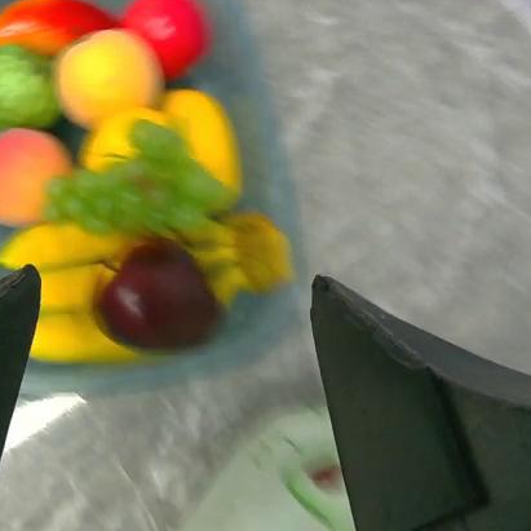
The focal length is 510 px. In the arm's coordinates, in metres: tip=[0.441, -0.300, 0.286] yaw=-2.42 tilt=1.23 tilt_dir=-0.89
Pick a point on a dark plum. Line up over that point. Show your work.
Dark plum: pixel (159, 296)
Spot straight below the gripper: (154, 350)
Offset right in the image ≈ 0.002 m
Offset up in the image ≈ 0.031 m
Image right, in the arm's axes = (cos(yaw), sin(yaw)) = (cos(-2.42), sin(-2.42)) = (-0.751, -0.661)
Image up, in the arm's axes = (-sin(yaw), cos(yaw)) = (0.661, -0.751)
Move = offset right × image right + offset up × image up = 0.002 × (-0.751, -0.661) + 0.031 × (0.661, -0.751) = (0.019, -0.025) m
Target = tip + move = (0.441, -0.300) + (0.019, -0.025) = (0.460, -0.325) m
Length of the move = √(0.019² + (-0.025)²) = 0.031 m
Lined up before the move (within 0.02 m)? 0.031 ≥ 0.02, so no
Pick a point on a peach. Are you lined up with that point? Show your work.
Peach: pixel (17, 176)
Spot straight below the gripper: (154, 350)
Offset right in the image ≈ -0.100 m
Offset up in the image ≈ 0.117 m
Image right, in the arm's axes = (cos(yaw), sin(yaw)) = (cos(-2.42), sin(-2.42)) = (-0.751, -0.661)
Image up, in the arm's axes = (-sin(yaw), cos(yaw)) = (0.661, -0.751)
Move = offset right × image right + offset up × image up = -0.100 × (-0.751, -0.661) + 0.117 × (0.661, -0.751) = (0.152, -0.022) m
Target = tip + move = (0.441, -0.300) + (0.152, -0.022) = (0.593, -0.322) m
Length of the move = √(0.152² + (-0.022)²) = 0.154 m
Lined up (within 0.02 m)? 0.154 ≥ 0.02, so no
